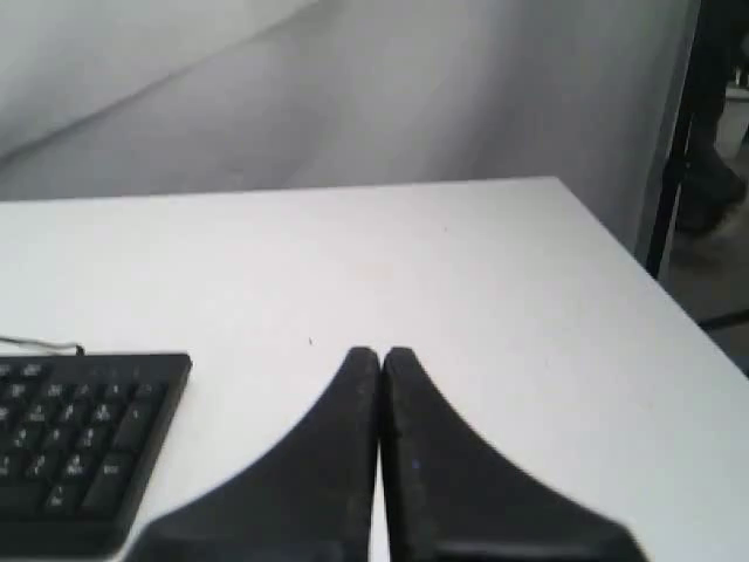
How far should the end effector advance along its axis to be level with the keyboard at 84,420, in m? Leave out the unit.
0.194
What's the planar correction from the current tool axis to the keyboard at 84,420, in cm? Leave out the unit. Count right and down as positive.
[-17.3, 14.0]
